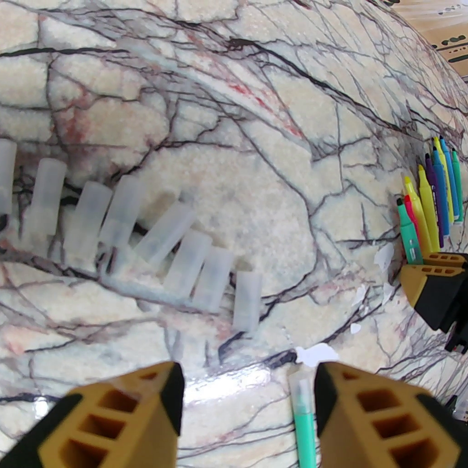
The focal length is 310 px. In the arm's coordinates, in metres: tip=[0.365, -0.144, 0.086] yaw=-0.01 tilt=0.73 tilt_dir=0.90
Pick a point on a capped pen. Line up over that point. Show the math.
Capped pen: at (302, 411)
Spot straight below the gripper: (164, 317)
Gap right in the image: about 0.100 m
Gap up in the image: about -0.089 m
Image right, in the arm's axes = (cos(yaw), sin(yaw)) = (cos(-0.01), sin(-0.01)) = (1.000, -0.010)
Image up, in the arm's axes = (-sin(yaw), cos(yaw)) = (0.010, 1.000)
Move = gap right * image right + gap up * image up = 0.100 * (1.000, -0.010) + (-0.089) * (0.010, 1.000) = (0.099, -0.090) m
Goal = tip + move = (0.365, -0.144) + (0.099, -0.090) = (0.464, -0.234) m
Length of the move = sqrt(0.099^2 + (-0.090)^2) = 0.134 m
Lined up before the move (within 0.02 m)? 0.134 >= 0.02, so no
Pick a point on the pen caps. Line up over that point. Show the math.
Pen caps: at (120, 213)
Spot straight below the gripper: (164, 317)
Gap right in the image: about -0.026 m
Gap up in the image: about 0.056 m
Image right, in the arm's axes = (cos(yaw), sin(yaw)) = (cos(-0.01), sin(-0.01)) = (1.000, -0.010)
Image up, in the arm's axes = (-sin(yaw), cos(yaw)) = (0.010, 1.000)
Move = gap right * image right + gap up * image up = -0.026 * (1.000, -0.010) + 0.056 * (0.010, 1.000) = (-0.025, 0.056) m
Goal = tip + move = (0.365, -0.144) + (-0.025, 0.056) = (0.340, -0.088) m
Length of the move = sqrt((-0.025)^2 + 0.056^2) = 0.061 m
Lined up before the move (within 0.02 m)? 0.061 >= 0.02, so no
